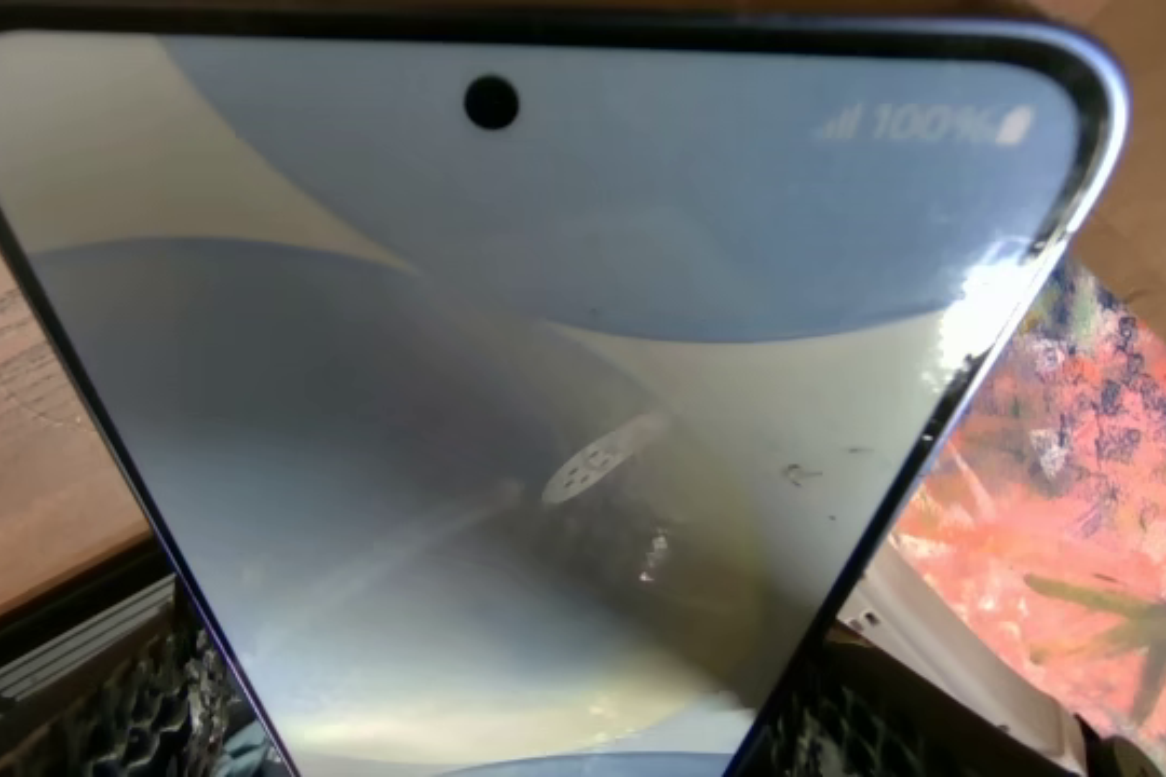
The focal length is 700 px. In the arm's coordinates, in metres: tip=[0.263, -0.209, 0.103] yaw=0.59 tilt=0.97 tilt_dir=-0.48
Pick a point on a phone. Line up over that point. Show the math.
Phone: pixel (527, 294)
Going straight down, the gripper lands at: (505, 638)
Gap right in the picture ≈ 0.017 m
Gap up in the picture ≈ 0.047 m
Picture right, in the arm's axes = (cos(yaw), sin(yaw)) = (cos(0.59), sin(0.59)) = (0.831, 0.556)
Picture up, in the arm's axes = (-sin(yaw), cos(yaw)) = (-0.556, 0.831)
Move = gap right · picture right + gap up · picture up = 0.017 · (0.831, 0.556) + 0.047 · (-0.556, 0.831) = (-0.012, 0.049) m
Goal = tip + move = (0.263, -0.209) + (-0.012, 0.049) = (0.251, -0.160) m
Distance to move = √((-0.012)² + 0.049²) = 0.050 m
Lined up before the move (within 0.02 m)? 0.050 ≥ 0.02, so no
